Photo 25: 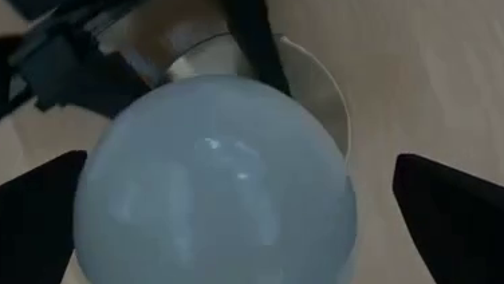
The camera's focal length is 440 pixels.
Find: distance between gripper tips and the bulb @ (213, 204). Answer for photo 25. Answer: Approximately 2.6 cm.
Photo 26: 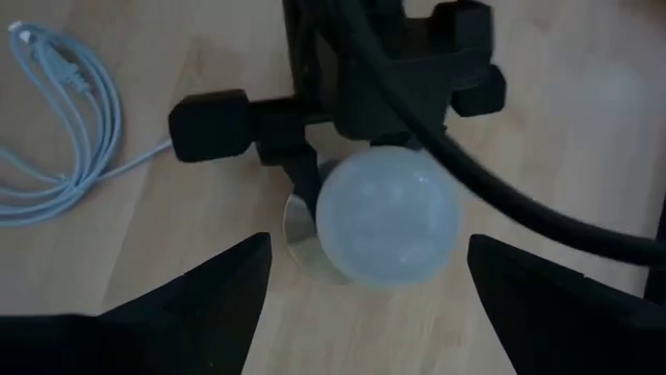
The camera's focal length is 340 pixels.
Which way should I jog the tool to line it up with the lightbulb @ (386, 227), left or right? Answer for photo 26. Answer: That's right.
